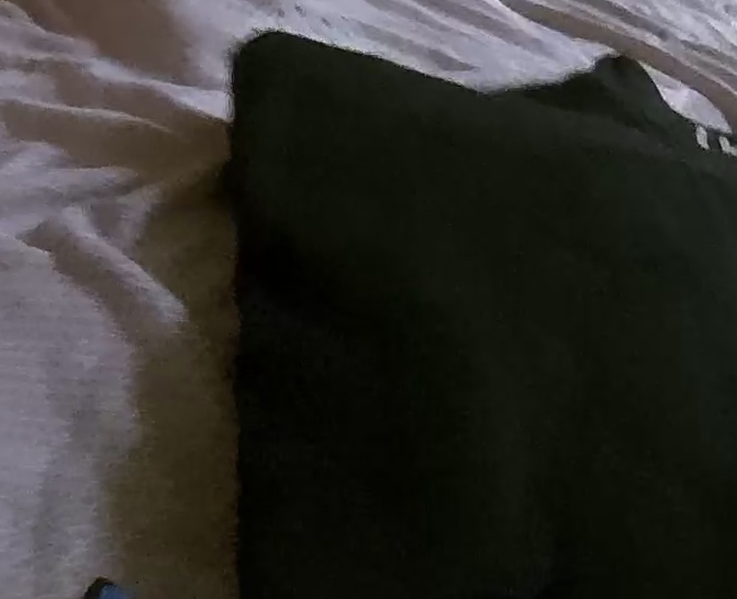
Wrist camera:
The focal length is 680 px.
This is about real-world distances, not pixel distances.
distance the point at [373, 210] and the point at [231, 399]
roughly 62 millimeters
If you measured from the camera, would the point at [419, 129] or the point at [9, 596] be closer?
The point at [9, 596] is in front.
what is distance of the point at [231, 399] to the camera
Around 159 millimeters.
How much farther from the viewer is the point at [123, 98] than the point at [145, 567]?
Close to 125 millimeters.
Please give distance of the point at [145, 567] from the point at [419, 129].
It comes to 144 millimeters.
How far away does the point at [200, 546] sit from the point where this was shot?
Close to 133 millimeters.
